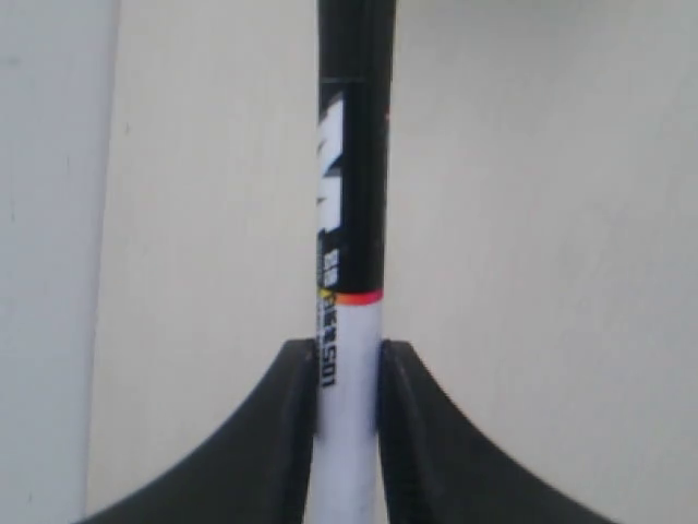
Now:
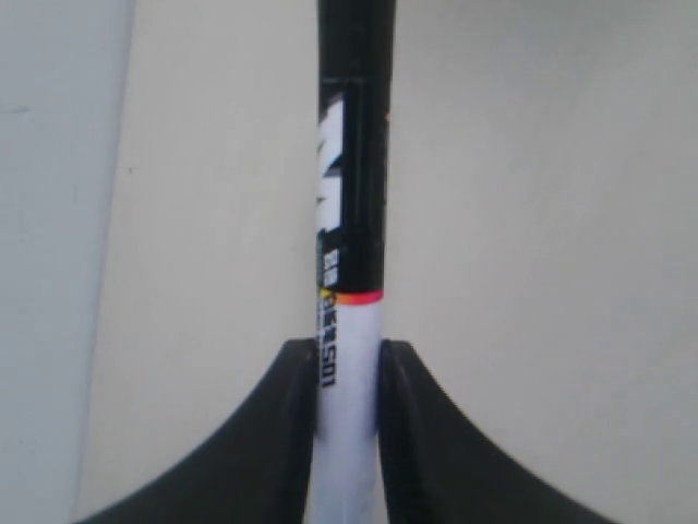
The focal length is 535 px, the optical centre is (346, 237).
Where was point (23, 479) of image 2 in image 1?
out of view
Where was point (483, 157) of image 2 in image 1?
out of view
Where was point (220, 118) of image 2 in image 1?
[210, 46]
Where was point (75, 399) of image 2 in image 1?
[68, 445]
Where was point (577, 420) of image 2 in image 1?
[649, 177]
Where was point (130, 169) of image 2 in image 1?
[112, 148]
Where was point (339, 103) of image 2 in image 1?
moved
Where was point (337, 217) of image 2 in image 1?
moved
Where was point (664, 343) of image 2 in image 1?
out of view
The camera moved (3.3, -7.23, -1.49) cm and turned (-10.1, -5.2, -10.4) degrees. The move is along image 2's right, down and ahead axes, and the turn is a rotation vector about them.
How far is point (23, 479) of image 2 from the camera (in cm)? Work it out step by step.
Same point in image 1: out of view, so can't triangulate
Estimated depth ≈ 36.8 cm
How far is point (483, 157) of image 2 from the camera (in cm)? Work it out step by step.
Same point in image 1: out of view, so can't triangulate
Estimated depth ≈ 14.7 cm
